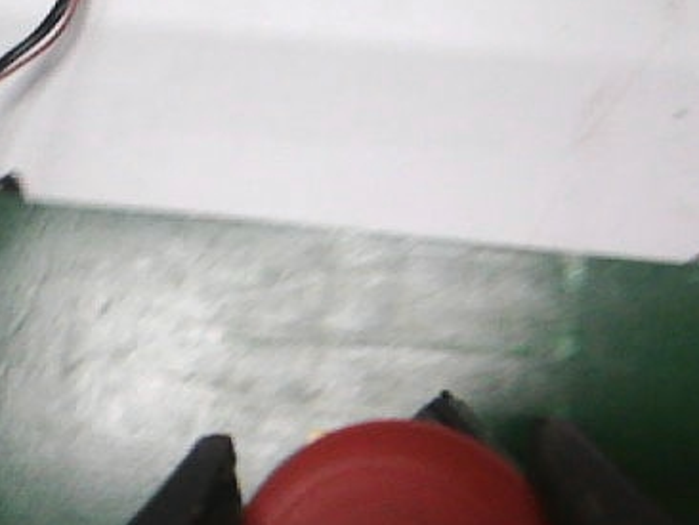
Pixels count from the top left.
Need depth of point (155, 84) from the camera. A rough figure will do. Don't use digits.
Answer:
Thirty-one centimetres.
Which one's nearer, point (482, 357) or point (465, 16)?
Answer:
Point (482, 357).
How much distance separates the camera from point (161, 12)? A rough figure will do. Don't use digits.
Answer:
Thirty-one centimetres.
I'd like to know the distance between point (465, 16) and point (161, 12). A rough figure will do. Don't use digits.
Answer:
Ten centimetres.
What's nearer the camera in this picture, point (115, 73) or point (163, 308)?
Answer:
Point (163, 308).
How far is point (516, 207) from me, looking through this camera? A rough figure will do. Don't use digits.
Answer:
Twenty-eight centimetres.
